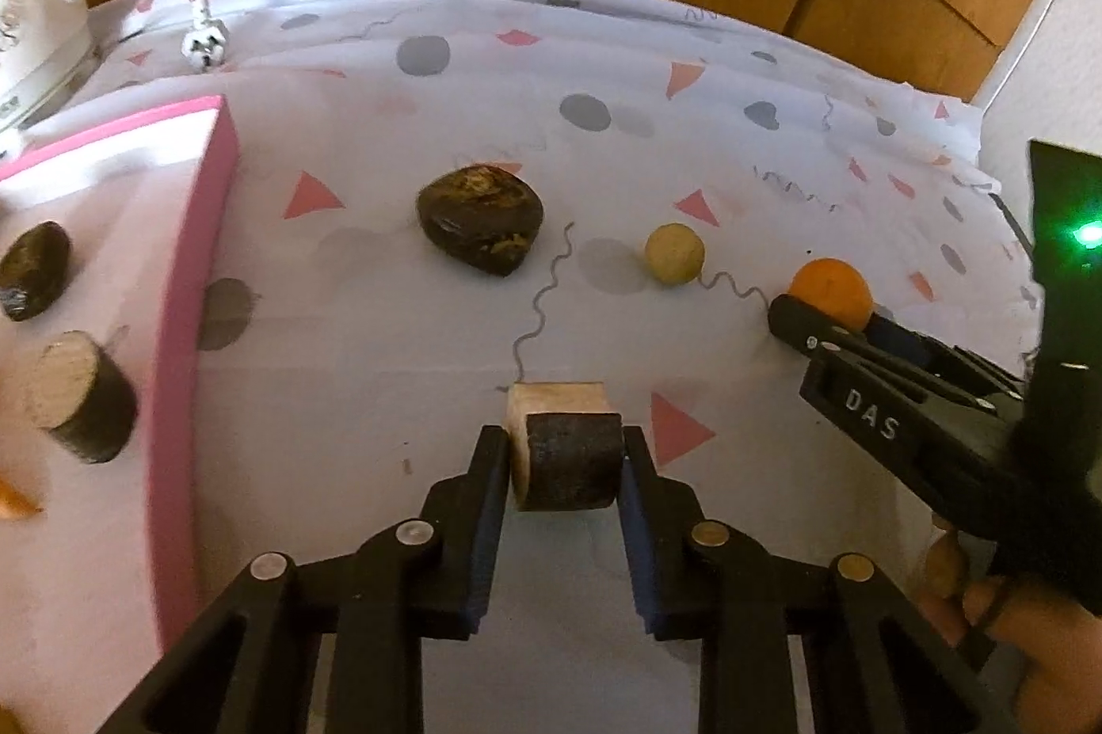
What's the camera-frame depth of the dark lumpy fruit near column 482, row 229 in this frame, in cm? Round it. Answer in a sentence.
From where the picture was taken, the dark lumpy fruit near column 482, row 229 is about 17 centimetres away.
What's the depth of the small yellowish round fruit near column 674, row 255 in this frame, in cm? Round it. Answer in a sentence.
From where the picture was taken, the small yellowish round fruit near column 674, row 255 is about 18 centimetres away.
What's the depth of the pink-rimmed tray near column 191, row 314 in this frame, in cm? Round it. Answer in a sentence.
From where the picture was taken, the pink-rimmed tray near column 191, row 314 is about 12 centimetres away.
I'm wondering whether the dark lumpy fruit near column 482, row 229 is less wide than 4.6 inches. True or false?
true
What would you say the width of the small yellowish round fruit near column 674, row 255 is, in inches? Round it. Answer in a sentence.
To grasp the small yellowish round fruit near column 674, row 255, the gripper must open about 1 inch.
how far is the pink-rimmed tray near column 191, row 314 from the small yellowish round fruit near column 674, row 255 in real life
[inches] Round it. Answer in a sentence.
The vector from the small yellowish round fruit near column 674, row 255 to the pink-rimmed tray near column 191, row 314 has a length of 7 inches.
